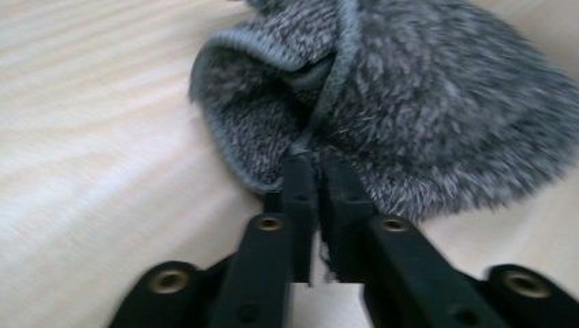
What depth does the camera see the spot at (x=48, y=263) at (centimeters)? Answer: About 9.2 cm.
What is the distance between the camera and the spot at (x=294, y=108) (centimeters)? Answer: About 11.0 cm.
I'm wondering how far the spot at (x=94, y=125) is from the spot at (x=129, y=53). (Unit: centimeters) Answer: ~3.8 cm
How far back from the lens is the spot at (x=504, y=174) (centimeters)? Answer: Looks like 10.3 cm.
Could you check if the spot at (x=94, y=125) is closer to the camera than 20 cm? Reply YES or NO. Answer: YES
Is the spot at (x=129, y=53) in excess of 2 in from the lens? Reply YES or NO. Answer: YES
